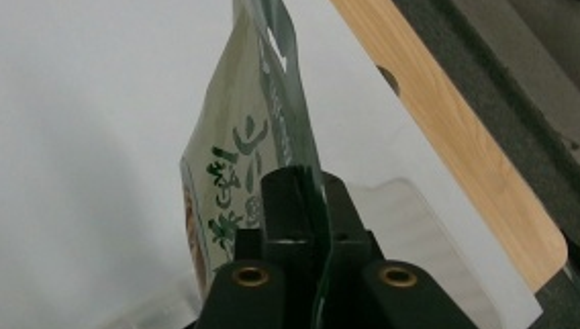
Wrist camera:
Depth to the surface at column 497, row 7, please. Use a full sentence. Along the camera's viewing axis, the surface at column 497, row 7 is 1472 mm out.
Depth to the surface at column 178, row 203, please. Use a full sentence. Along the camera's viewing axis, the surface at column 178, row 203 is 331 mm out.
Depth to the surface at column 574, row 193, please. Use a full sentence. Along the camera's viewing axis, the surface at column 574, row 193 is 1298 mm out.
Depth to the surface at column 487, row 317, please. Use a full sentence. Along the camera's viewing axis, the surface at column 487, row 317 is 287 mm out.
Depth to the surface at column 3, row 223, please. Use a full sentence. Along the camera's viewing axis, the surface at column 3, row 223 is 289 mm out.
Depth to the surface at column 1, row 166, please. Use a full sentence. Along the camera's viewing axis, the surface at column 1, row 166 is 301 mm out.
